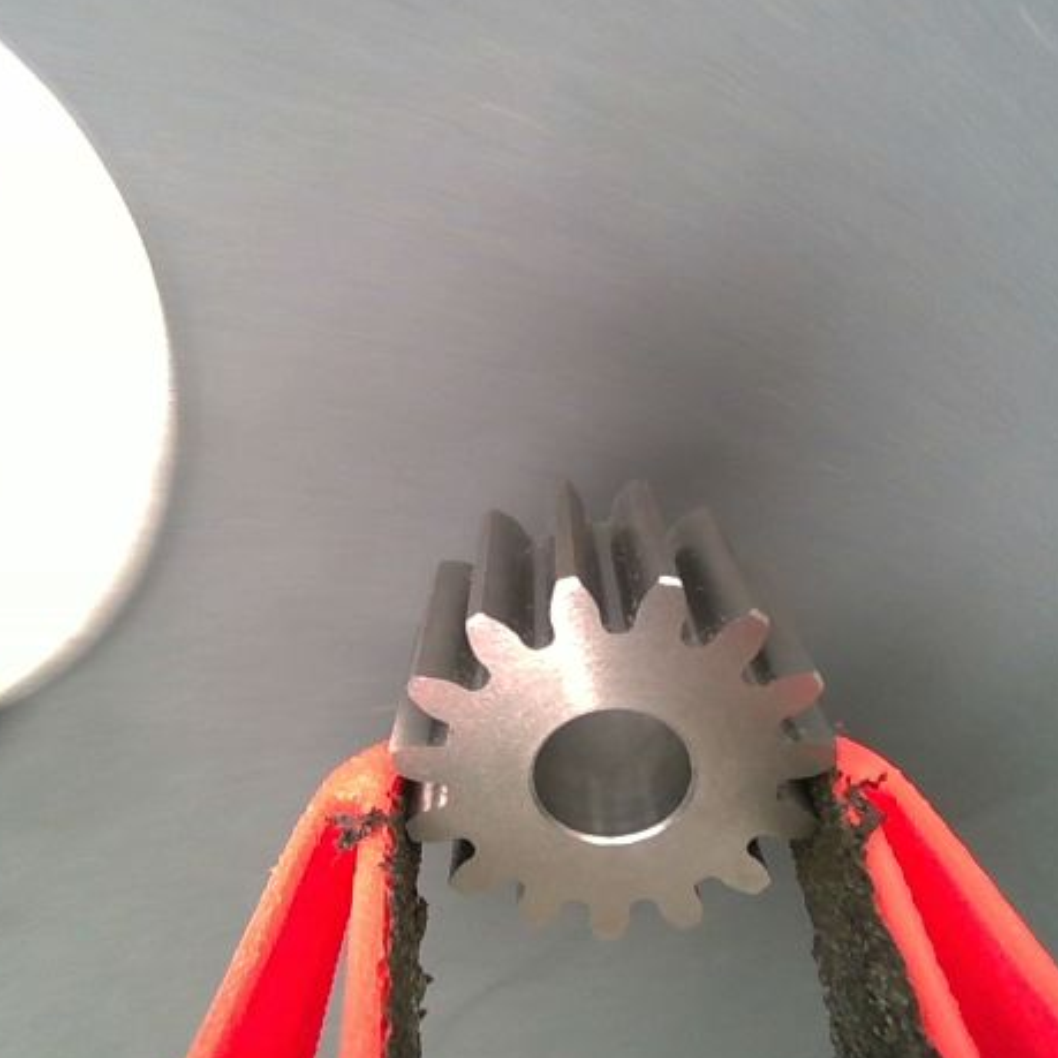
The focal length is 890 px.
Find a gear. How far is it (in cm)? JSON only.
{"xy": [602, 731], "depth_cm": 9.0}
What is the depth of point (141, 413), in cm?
14.5
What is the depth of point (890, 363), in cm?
15.0
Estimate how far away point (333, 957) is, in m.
0.074
